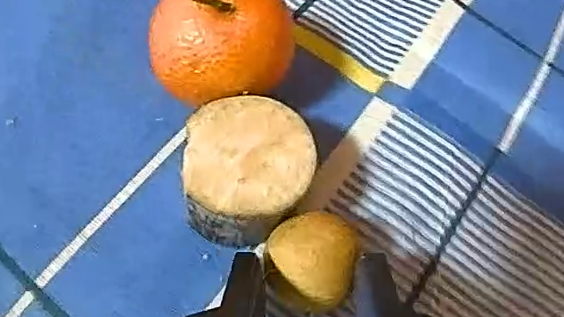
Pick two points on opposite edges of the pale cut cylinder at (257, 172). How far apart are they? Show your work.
Real span: about 3.0 cm
Opposite edges: (180, 162), (313, 180)
Span in pixels = sqrt((313 - 180)^2 + (180 - 162)^2) = 134 px
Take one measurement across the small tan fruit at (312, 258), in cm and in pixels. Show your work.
Real span: about 2.1 cm
Opposite edges: (289, 299), (337, 216)
Span in pixels = sqrt((337 - 289)^2 + (299 - 216)^2) = 96 px
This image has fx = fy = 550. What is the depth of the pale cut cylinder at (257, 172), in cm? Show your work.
Depth = focal length * real span / span in pixels = 550 * 3.0 / 134 = 12.3 cm
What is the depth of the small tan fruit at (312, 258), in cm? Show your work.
Depth = focal length * real span / span in pixels = 550 * 2.1 / 96 = 12.0 cm
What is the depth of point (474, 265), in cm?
13.9
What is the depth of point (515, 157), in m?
0.157
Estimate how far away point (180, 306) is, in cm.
12.4
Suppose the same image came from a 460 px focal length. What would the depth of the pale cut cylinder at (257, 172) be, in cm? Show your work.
Depth = focal length * real span / span in pixels = 460 * 3.0 / 134 = 10.3 cm
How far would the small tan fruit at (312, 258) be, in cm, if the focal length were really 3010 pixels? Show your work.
Depth = focal length * real span / span in pixels = 3010 * 2.1 / 96 = 65.8 cm
